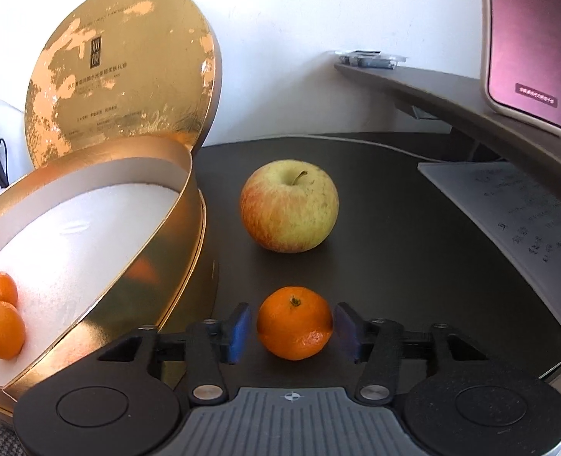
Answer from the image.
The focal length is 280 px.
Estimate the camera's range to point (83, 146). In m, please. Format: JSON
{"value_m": 0.334}
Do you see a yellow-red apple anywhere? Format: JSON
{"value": true}
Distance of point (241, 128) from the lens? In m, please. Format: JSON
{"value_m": 0.469}
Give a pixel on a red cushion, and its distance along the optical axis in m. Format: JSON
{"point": null, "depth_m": null}
